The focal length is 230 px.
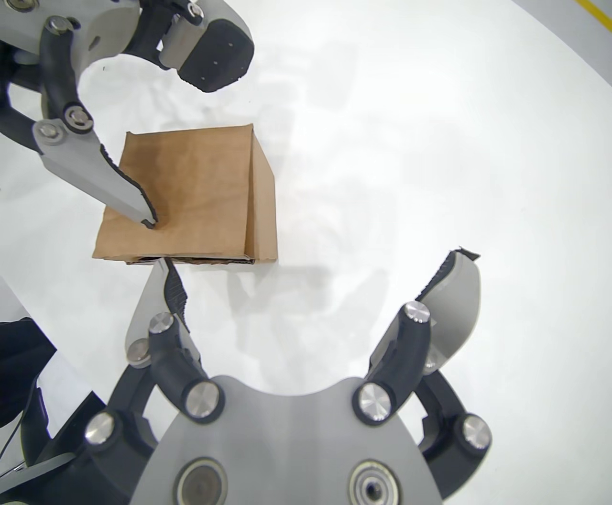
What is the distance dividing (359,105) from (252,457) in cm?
25.8

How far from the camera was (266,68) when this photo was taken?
0.729 ft

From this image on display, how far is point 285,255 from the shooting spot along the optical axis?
8.62 inches

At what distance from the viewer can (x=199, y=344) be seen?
0.224 metres

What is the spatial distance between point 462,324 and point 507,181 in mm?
210

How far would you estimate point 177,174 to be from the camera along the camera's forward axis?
13.3cm

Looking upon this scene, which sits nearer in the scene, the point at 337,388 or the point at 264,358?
the point at 337,388

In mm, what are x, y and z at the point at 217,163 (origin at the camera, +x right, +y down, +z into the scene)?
(-44, -50, 133)

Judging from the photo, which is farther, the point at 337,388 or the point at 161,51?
the point at 161,51

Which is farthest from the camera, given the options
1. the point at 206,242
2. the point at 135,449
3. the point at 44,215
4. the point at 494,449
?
the point at 44,215

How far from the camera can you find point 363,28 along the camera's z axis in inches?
8.37

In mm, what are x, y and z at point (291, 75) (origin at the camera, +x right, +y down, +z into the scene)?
(0, -173, 220)

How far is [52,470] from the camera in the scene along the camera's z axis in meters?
0.389

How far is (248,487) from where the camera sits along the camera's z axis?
0.047 meters

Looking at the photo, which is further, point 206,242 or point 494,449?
point 494,449

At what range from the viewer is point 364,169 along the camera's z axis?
0.213 meters

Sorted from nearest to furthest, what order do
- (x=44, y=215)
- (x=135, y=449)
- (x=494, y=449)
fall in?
(x=135, y=449) → (x=494, y=449) → (x=44, y=215)

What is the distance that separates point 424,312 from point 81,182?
0.486 feet

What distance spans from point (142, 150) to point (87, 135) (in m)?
0.048

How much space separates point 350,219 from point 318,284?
6.8 centimetres

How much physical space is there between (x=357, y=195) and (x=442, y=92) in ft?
0.437

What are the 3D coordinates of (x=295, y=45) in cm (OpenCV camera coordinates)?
(0.4, -20.7, 22.0)

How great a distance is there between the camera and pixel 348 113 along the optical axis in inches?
8.45
